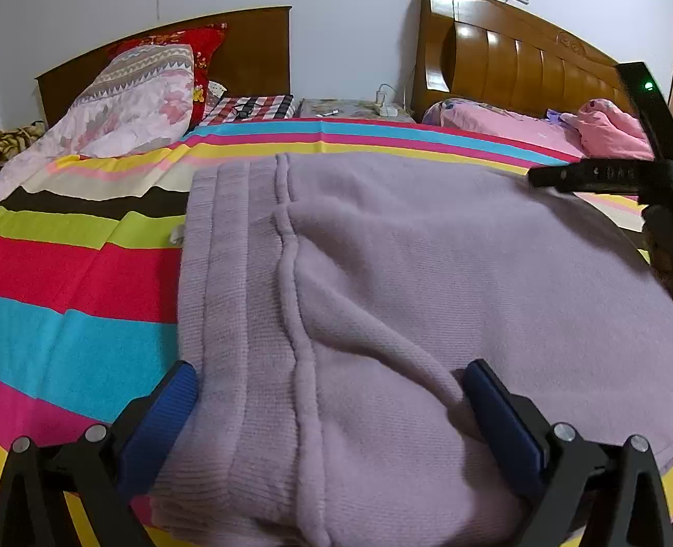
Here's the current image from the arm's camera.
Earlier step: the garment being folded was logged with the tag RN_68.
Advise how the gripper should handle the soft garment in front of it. Pinch the fabric gently at an edge and lift it slowly so it doesn't snag or bunch up.
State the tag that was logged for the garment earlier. The garment was logged with the tag RN_68.
Distance of the wooden headboard located at (x=513, y=59) from the lens in meters? 1.149
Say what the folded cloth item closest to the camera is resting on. The folded cloth item is resting on a bed with a multicoloured striped cover.
Judging by depth only, is the surface at (x=289, y=326) nearer to the viewer than the surface at (x=560, y=69)? Yes
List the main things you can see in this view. A folded light purple garment, a bed with a multicoloured striped cover, pillows, pink bedding, wooden headboards and parts of black robotic grippers are in view.
From the camera's point of view, how much farther is the surface at (x=264, y=85) than the surface at (x=495, y=414) in meters? 1.243
From where this photo was taken, how far away is the point located at (x=137, y=100) in meters? 0.827
